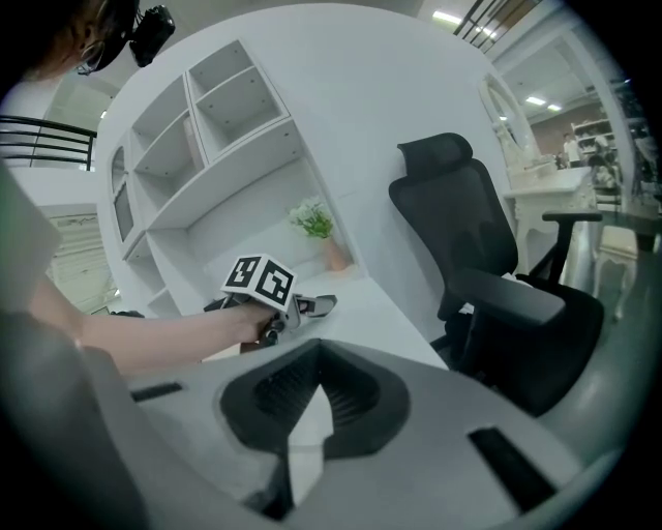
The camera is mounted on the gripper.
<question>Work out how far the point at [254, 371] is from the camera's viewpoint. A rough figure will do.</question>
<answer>Roughly 6 centimetres.</answer>
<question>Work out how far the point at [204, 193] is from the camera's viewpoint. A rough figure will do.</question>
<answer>Roughly 47 centimetres.</answer>
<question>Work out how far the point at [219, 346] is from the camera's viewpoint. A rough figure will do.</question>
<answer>Roughly 18 centimetres.</answer>
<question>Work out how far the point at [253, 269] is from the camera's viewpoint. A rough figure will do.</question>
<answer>Roughly 20 centimetres.</answer>
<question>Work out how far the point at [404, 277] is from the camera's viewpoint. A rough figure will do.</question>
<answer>Roughly 69 centimetres.</answer>
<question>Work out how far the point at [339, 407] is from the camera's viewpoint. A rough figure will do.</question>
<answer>Roughly 8 centimetres.</answer>
